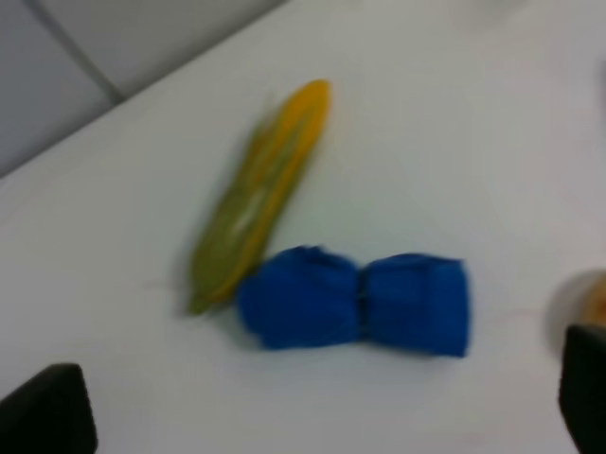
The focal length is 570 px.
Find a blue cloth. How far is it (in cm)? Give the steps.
Location: (418, 293)
Edge pixels: (365, 305), (469, 305)
Apparent span = 469 - 365 = 104 px
Real span ≈ 6.9 cm
Distance = focal length · real span / apparent span = 570 · 6.9 / 104 = 37.8 cm
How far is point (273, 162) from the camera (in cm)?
42.7
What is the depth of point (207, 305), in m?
0.431
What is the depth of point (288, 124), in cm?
43.4
